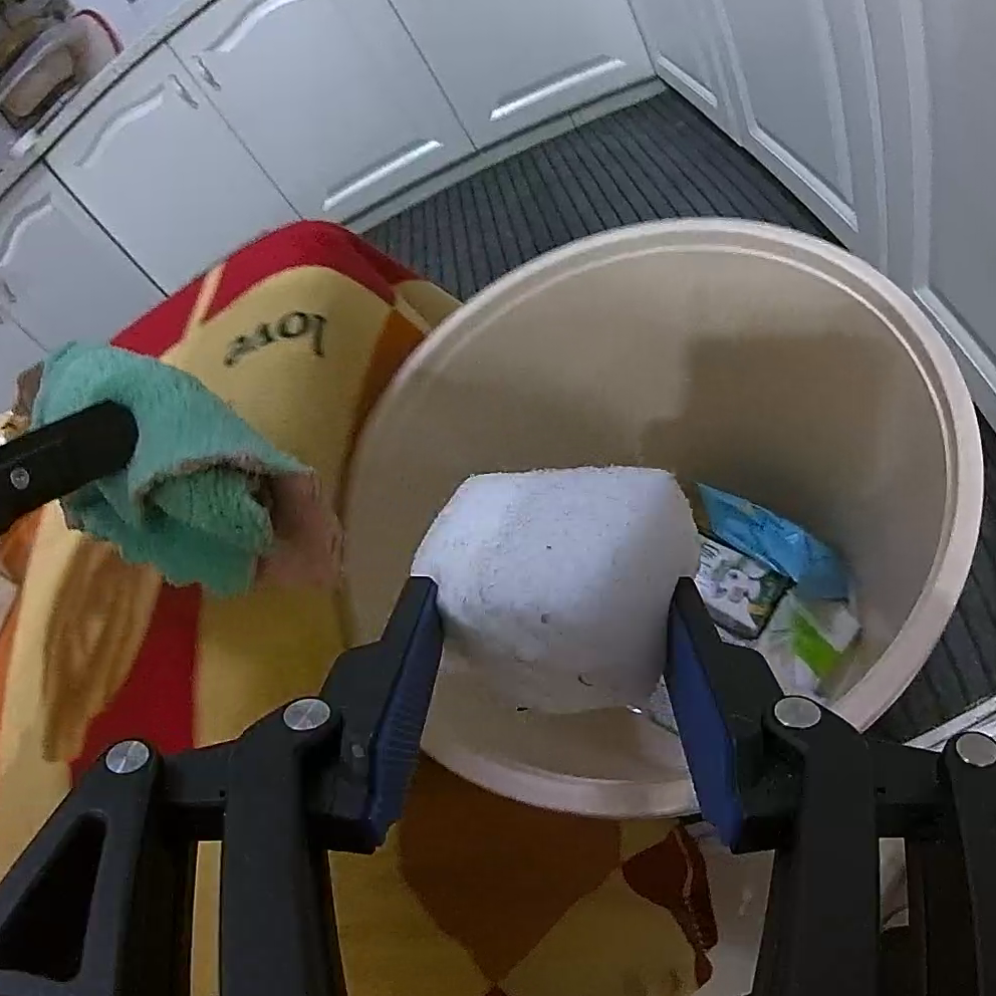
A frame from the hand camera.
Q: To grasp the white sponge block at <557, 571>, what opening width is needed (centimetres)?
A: The breadth of the white sponge block at <557, 571> is about 4.5 centimetres.
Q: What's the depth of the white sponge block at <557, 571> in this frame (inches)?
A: The white sponge block at <557, 571> lies at roughly 4.4 inches from the camera.
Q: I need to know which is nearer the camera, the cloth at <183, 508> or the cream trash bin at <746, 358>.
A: Weighing the cloth at <183, 508> against the cream trash bin at <746, 358> for camera distance, the nearer is the cloth.
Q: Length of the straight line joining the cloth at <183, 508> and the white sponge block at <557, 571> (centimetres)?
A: The cloth at <183, 508> and the white sponge block at <557, 571> sit about 9.6 centimetres from each other.
